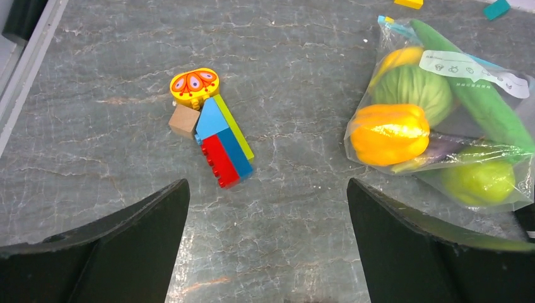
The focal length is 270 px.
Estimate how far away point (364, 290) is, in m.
0.339
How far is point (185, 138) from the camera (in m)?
0.363
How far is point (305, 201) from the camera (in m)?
0.361
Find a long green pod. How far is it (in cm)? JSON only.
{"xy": [493, 113], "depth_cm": 29.2}
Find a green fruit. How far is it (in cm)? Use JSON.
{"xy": [409, 85], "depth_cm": 32.9}
